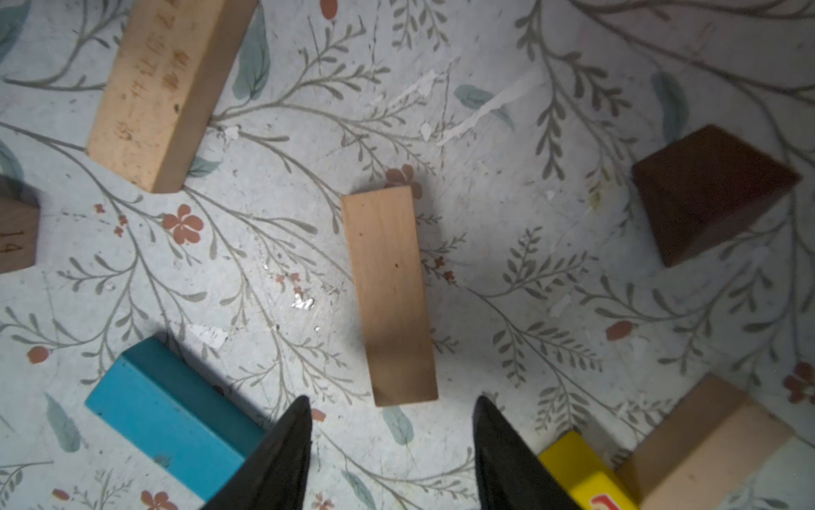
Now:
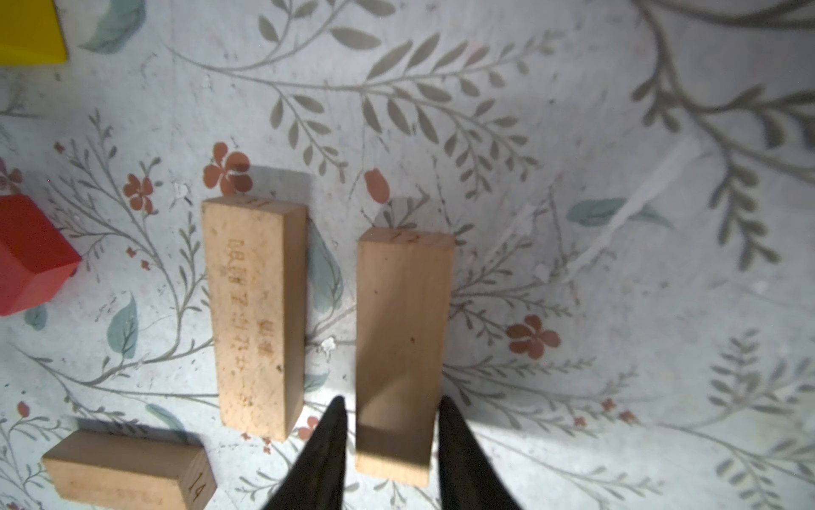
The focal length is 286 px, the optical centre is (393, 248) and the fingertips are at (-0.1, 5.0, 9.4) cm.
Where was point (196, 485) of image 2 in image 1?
[10, 239]
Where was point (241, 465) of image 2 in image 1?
[79, 243]
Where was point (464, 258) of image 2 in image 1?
[375, 95]
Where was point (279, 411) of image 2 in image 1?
[158, 156]
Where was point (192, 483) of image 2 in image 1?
[7, 233]
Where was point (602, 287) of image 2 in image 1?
[461, 158]
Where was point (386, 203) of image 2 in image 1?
[330, 21]
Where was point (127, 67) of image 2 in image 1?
out of view
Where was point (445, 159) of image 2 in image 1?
[387, 6]
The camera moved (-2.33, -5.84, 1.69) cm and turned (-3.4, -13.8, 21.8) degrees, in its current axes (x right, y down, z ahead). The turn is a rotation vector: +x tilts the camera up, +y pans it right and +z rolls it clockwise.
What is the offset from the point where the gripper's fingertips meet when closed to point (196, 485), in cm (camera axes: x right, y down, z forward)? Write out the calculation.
Same point in image 1: (10, 239)
Lens distortion: small, but non-square pixels can throw off triangulation
Depth ≈ 12.5 cm
Right of the camera ≈ -8.6 cm
Down from the camera ≈ 9.7 cm
From the fingertips = (right, down, depth) - fingertips = (-8.6, 9.7, 12.5) - (-0.1, 5.0, 9.4) = (-8.5, 4.7, 3.1) cm
Would the fingertips close on that exact spot? no
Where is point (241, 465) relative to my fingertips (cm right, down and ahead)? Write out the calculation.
Same point in image 1: (79, 243)
Lens distortion: small, but non-square pixels can throw off triangulation
Depth ≈ 12.8 cm
Right of the camera ≈ -6.8 cm
Down from the camera ≈ 9.1 cm
From the fingertips = (right, down, depth) - fingertips = (-6.8, 9.1, 12.8) - (-0.1, 5.0, 9.4) = (-6.7, 4.1, 3.4) cm
Would the fingertips close on that exact spot? no
